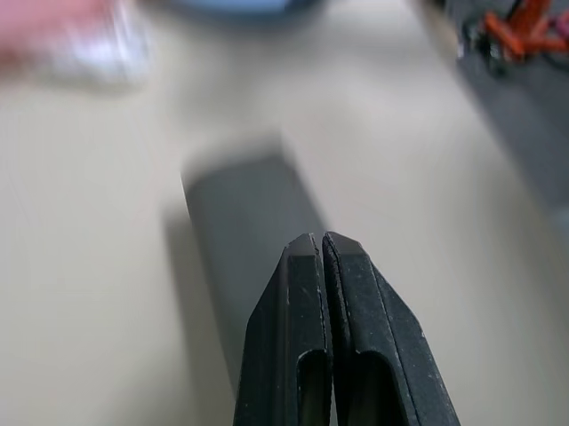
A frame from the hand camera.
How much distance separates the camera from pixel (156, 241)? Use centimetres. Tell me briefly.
The distance from the camera to pixel (156, 241) is 17.6 cm.
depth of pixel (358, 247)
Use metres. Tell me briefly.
Along the camera's viewing axis, pixel (358, 247) is 0.081 m out.
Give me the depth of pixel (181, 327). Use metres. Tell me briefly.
Measured from the camera, pixel (181, 327) is 0.154 m away.
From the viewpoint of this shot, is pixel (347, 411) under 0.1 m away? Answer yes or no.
Yes
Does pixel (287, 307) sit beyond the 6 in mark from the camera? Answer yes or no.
No
